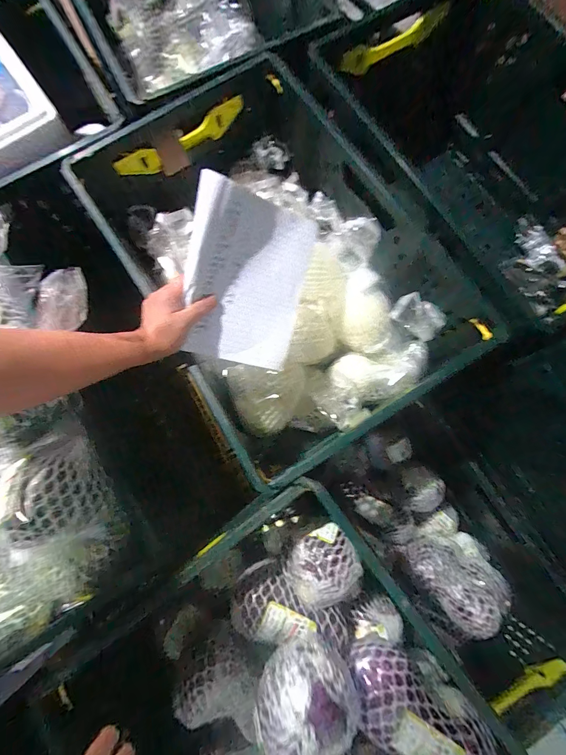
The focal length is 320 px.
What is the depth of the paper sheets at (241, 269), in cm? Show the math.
Edges: (231, 179), (200, 358)
Actual size: about 23.8 cm
Apparent size = sqrt((231 - 200)^2 + (358 - 179)^2) = 182 px
Depth = focal length * actual size / apparent size = 320 * 23.8 / 182 = 41.8 cm
